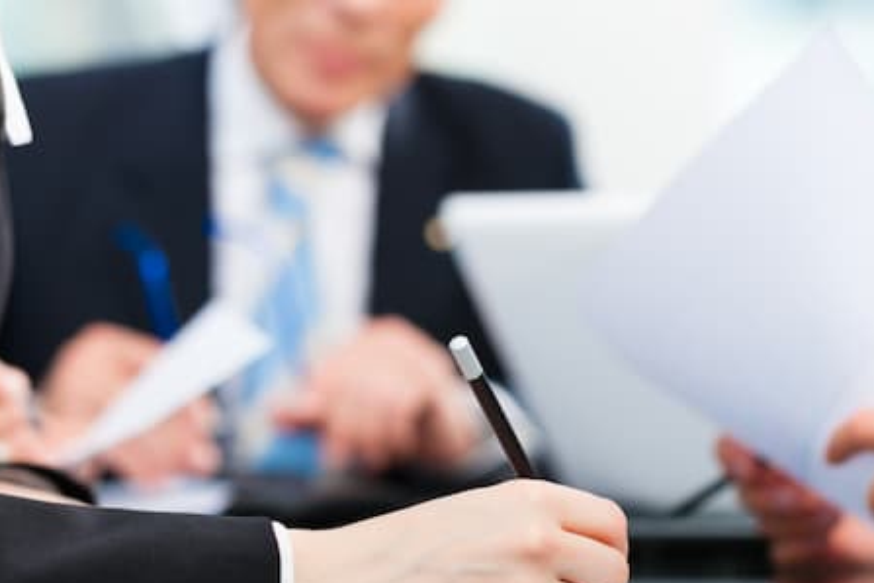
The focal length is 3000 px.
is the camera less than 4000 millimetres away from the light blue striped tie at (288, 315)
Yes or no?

Yes

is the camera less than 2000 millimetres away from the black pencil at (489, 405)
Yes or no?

Yes

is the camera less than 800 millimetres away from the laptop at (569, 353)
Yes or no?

No

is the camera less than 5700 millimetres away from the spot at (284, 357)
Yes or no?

Yes

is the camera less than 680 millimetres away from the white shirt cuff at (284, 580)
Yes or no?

No

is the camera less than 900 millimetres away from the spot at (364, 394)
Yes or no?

No

